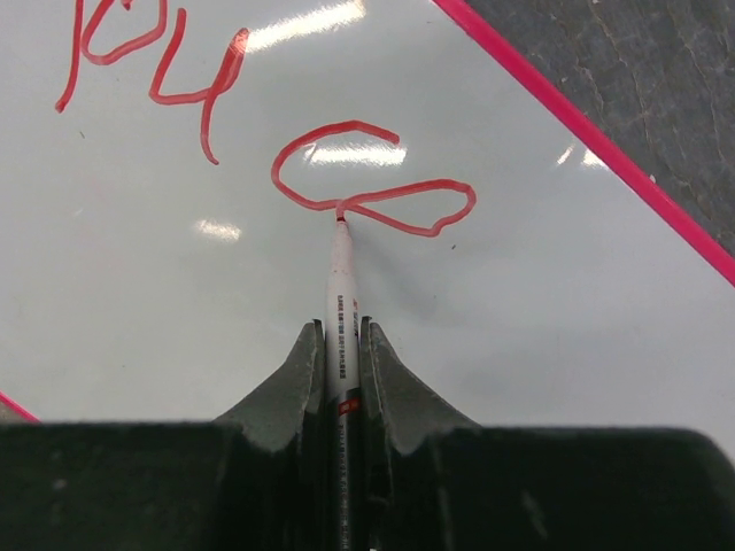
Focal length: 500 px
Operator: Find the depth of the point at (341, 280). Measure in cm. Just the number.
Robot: 15
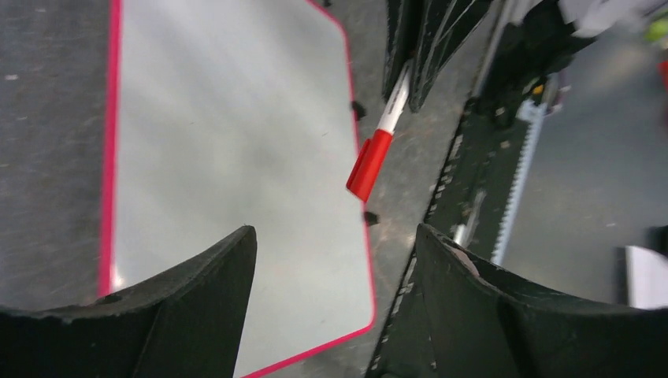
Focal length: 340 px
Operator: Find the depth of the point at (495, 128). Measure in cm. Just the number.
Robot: 55
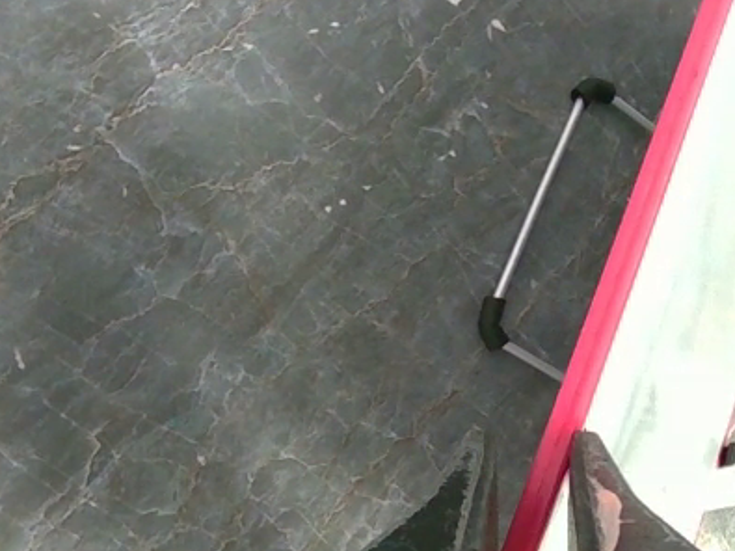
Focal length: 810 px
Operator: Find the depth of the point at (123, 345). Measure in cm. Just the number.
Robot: 32
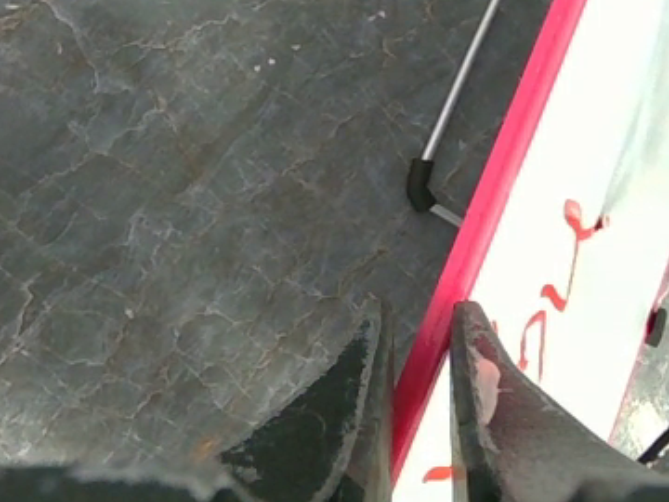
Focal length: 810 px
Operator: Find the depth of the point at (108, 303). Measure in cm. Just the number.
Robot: 33
